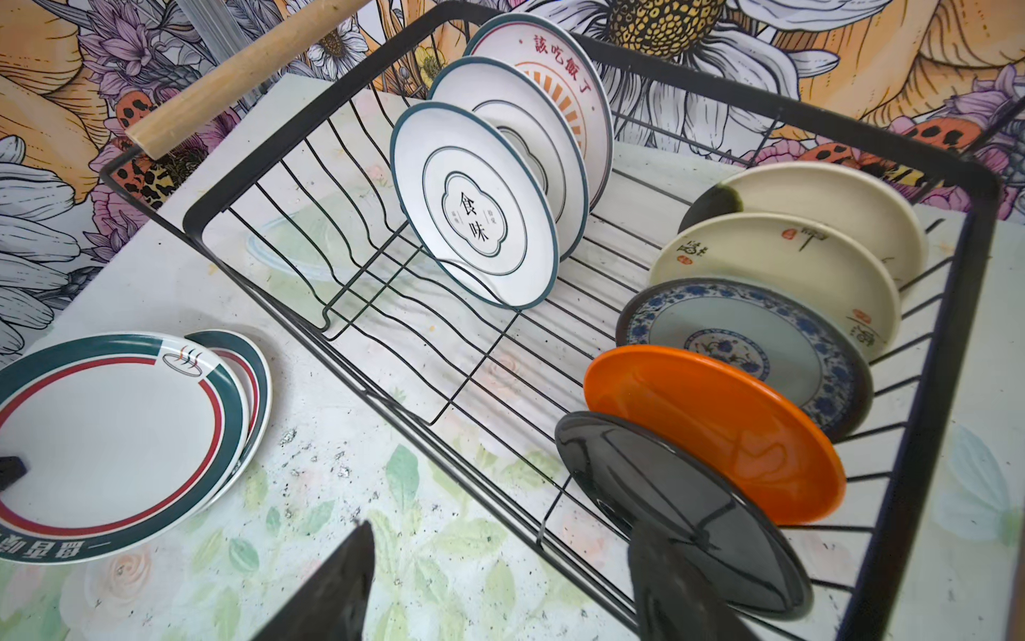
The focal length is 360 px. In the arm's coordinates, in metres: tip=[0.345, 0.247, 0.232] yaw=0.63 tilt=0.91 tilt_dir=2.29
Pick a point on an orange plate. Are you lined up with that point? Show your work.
Orange plate: at (716, 428)
Where the gripper would land, going straight down: (529, 527)
Offset right in the picture ≈ 0.115 m
Offset up in the picture ≈ 0.050 m
Picture right, in the arm's axes = (cos(yaw), sin(yaw)) = (cos(0.63), sin(0.63)) = (0.808, 0.589)
Picture up, in the arm's axes = (-sin(yaw), cos(yaw)) = (-0.589, 0.808)
Move = offset right × picture right + offset up × picture up = 0.115 × (0.808, 0.589) + 0.050 × (-0.589, 0.808) = (0.063, 0.108) m
Target = tip + move = (0.345, 0.247) + (0.063, 0.108) = (0.408, 0.355) m
Distance to move = √(0.063² + 0.108²) = 0.125 m
Lined up (within 0.02 m)? 0.125 ≥ 0.02, so no
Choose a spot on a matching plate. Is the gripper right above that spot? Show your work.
Matching plate: at (252, 377)
Where the gripper would land, going straight down: (529, 527)
Offset right in the picture ≈ -0.273 m
Offset up in the picture ≈ 0.131 m
Picture right, in the arm's axes = (cos(yaw), sin(yaw)) = (cos(0.63), sin(0.63)) = (0.808, 0.589)
Picture up, in the arm's axes = (-sin(yaw), cos(yaw)) = (-0.589, 0.808)
Move = offset right × picture right + offset up × picture up = -0.273 × (0.808, 0.589) + 0.131 × (-0.589, 0.808) = (-0.298, -0.055) m
Target = tip + move = (0.345, 0.247) + (-0.298, -0.055) = (0.047, 0.192) m
Distance to move = √((-0.298)² + (-0.055)²) = 0.303 m
Lined up (within 0.02 m)? 0.303 ≥ 0.02, so no
